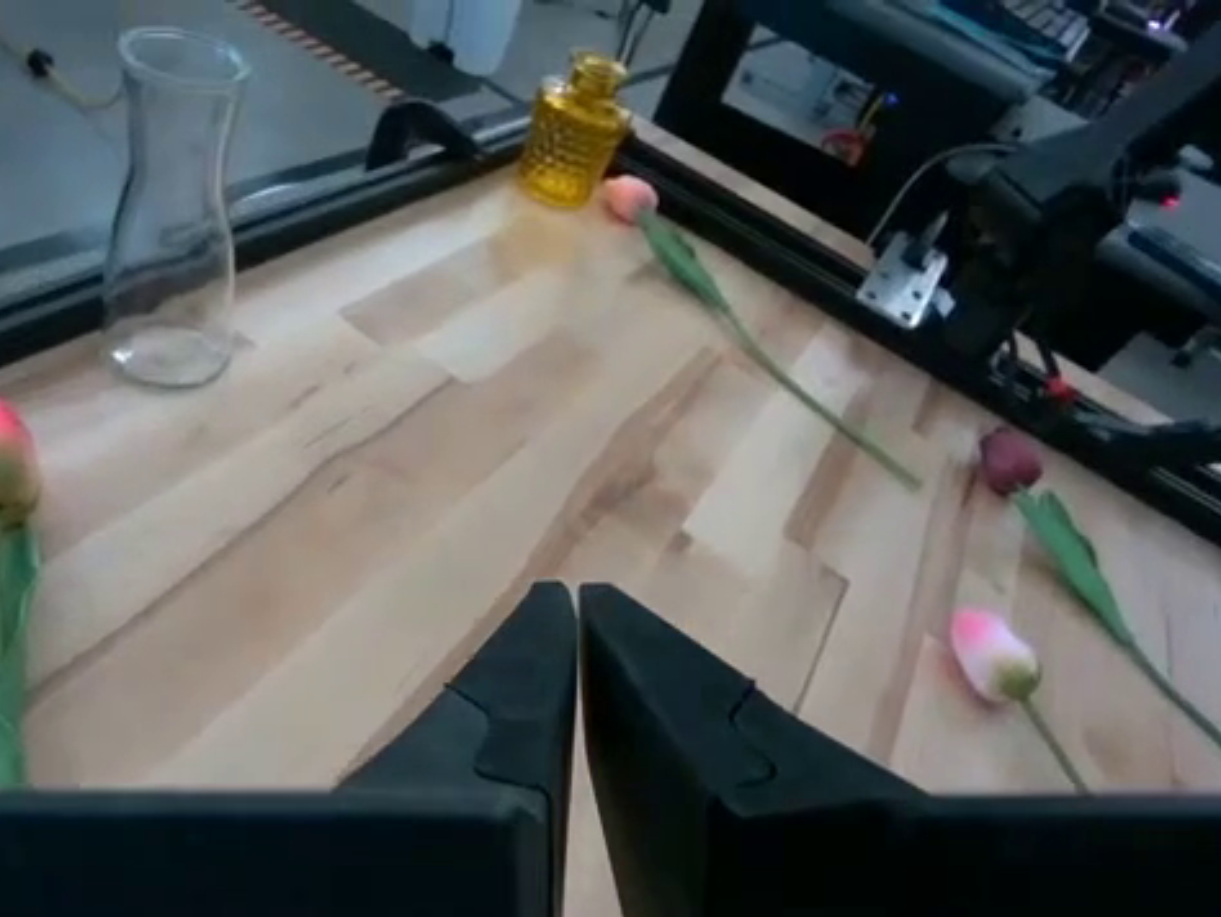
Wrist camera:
Operator: Please estimate how far the maroon tulip at (1013, 467) lies from the pink tulip at (995, 655). Report lengths in inches. Round it.
Robot: Best guess: 8 in.
Operator: Would the pink tulip at (995, 655) make it through a 2.5 in-wide passage? Reply YES or NO.
Robot: YES.
